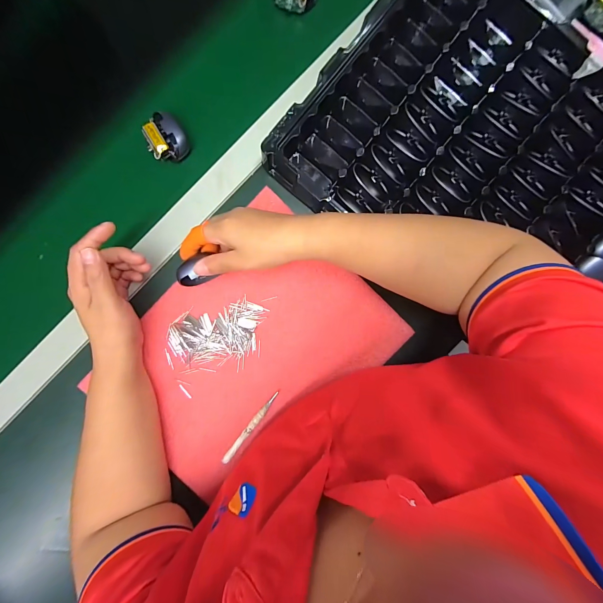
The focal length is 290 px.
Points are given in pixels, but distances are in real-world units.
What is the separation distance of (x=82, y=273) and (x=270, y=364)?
224mm

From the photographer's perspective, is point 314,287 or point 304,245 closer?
point 304,245

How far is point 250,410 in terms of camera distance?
1.203ft

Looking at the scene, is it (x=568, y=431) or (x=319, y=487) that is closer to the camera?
(x=568, y=431)

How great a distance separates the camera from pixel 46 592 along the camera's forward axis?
17.89 inches

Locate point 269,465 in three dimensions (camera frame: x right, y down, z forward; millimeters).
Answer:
(-30, 155, 271)

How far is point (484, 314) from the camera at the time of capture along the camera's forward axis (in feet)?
0.817

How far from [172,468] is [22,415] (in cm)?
21.0

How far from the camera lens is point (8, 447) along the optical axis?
38.1cm

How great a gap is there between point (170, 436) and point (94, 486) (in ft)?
0.276

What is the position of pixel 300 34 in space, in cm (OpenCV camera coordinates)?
(-0.1, -50.2, 54.0)

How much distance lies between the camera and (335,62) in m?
0.323

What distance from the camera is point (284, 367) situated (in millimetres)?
367

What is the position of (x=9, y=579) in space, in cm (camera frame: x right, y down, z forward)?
(-41.2, 39.2, 40.4)

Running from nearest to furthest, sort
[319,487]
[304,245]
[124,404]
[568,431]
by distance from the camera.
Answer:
[568,431]
[319,487]
[304,245]
[124,404]

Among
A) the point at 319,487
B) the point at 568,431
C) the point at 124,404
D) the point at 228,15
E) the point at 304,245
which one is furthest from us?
the point at 228,15

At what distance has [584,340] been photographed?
16.8 centimetres

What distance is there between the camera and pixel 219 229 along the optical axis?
0.286 metres

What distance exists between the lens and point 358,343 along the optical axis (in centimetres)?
36.9

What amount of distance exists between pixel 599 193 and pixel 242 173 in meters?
0.438

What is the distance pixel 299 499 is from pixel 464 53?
0.513 metres

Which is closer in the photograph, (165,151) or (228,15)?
(165,151)

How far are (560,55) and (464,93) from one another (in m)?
0.104
